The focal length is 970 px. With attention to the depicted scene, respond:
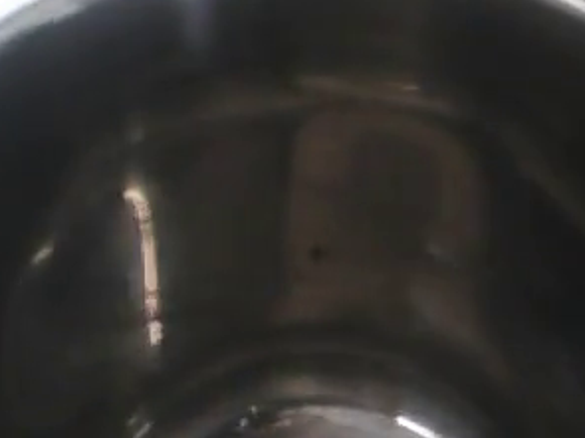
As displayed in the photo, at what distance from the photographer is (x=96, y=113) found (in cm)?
10.2

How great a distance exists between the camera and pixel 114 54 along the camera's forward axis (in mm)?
98

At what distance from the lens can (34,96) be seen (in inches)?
3.74

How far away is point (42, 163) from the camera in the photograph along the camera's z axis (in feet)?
0.33

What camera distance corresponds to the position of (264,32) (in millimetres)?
101

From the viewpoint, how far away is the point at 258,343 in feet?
0.42
